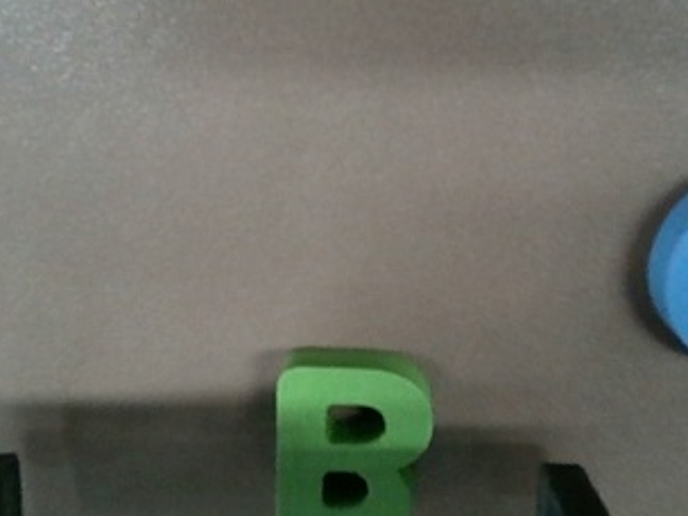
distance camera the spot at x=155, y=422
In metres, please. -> Around 0.153 metres.
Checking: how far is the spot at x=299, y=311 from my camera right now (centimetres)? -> Around 14.5 centimetres.
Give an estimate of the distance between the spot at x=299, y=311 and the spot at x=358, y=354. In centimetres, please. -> Around 1.2 centimetres.
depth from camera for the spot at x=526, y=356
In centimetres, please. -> Around 14.7 centimetres.
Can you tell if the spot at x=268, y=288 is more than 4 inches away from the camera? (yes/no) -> Yes.
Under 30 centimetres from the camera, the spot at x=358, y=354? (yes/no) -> Yes.
